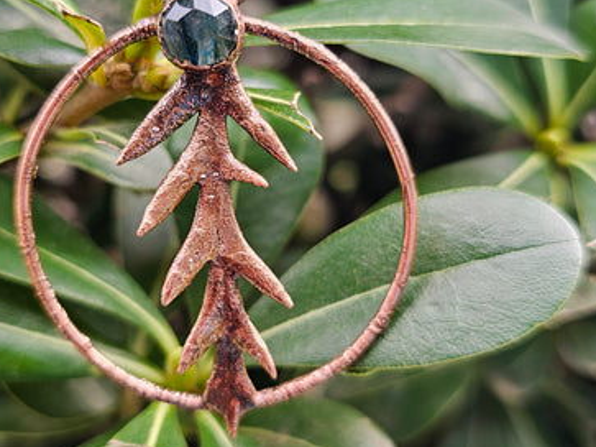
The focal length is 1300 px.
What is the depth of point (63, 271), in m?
0.17
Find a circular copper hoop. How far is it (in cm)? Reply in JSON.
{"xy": [86, 342], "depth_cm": 16.0}
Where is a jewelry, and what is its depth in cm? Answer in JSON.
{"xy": [212, 168], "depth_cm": 15.6}
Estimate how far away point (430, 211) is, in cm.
16.5
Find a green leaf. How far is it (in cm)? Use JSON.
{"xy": [445, 290], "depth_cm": 16.1}
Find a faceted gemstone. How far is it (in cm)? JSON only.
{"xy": [199, 30], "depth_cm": 14.7}
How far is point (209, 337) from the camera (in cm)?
16.1
